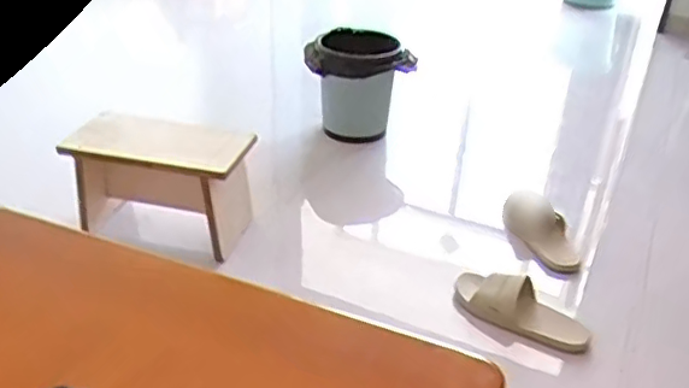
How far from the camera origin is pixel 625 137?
267.5 centimetres

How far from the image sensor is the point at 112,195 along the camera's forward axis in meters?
1.405

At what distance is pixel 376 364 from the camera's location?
546mm

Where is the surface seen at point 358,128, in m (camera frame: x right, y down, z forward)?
(0.036, -0.171, 1.762)

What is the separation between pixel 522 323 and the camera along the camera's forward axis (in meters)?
1.228

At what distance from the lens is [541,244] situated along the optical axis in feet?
5.367

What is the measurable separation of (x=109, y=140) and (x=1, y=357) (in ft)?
2.934

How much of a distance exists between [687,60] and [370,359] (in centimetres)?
241.1

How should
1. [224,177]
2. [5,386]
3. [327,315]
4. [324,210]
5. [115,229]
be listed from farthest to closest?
[324,210] → [115,229] → [224,177] → [327,315] → [5,386]

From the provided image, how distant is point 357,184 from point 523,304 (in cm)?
75.6

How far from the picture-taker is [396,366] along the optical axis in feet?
1.787

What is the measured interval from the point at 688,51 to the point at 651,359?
1515mm

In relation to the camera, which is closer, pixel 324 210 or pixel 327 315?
pixel 327 315

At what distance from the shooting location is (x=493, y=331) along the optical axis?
49.19 inches

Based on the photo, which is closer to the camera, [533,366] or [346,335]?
[346,335]

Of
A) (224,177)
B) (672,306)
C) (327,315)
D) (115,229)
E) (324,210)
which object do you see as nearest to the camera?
(327,315)

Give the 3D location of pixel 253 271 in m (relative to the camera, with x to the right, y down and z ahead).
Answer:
(-0.193, 0.165, 1.438)

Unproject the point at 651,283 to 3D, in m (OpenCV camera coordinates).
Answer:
(0.609, 0.178, 1.344)

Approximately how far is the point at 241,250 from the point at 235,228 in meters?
0.060

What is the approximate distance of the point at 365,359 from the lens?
21.62 inches

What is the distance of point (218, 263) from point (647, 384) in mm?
940

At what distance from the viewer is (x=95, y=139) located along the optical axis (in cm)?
136.9

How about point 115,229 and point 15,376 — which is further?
point 115,229
